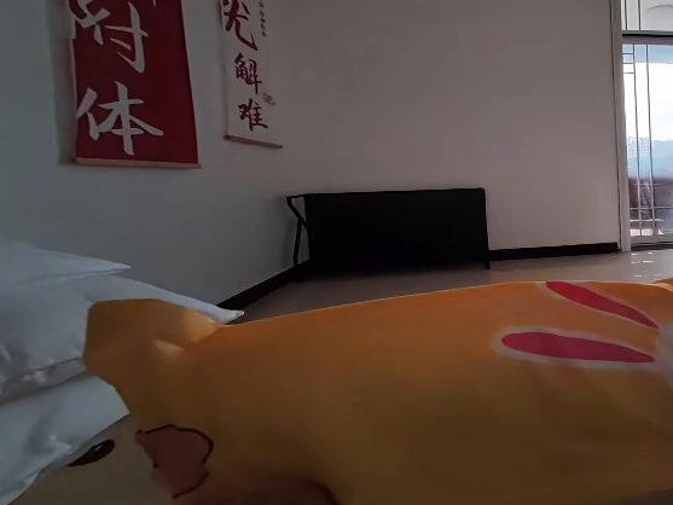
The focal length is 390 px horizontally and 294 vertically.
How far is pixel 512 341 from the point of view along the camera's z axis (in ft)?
1.074

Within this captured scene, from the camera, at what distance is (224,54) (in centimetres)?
213.4

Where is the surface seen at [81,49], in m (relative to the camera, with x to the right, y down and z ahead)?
(-0.727, -0.838, 1.559)

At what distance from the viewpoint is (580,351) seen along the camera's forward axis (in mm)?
308

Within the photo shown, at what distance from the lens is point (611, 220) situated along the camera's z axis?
229.7 cm

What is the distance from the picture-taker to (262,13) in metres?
2.322

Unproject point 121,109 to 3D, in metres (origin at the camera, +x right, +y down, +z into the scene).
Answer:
(-0.686, -0.671, 1.744)

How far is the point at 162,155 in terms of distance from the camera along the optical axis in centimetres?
194.4

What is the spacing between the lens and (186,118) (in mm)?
1993

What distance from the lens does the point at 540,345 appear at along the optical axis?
0.319 metres

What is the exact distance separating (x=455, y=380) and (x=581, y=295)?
0.460 ft

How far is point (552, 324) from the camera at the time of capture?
32.3 cm

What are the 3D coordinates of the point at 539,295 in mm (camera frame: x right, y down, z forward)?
(170, 61, 337)

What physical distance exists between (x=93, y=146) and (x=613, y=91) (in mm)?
2574
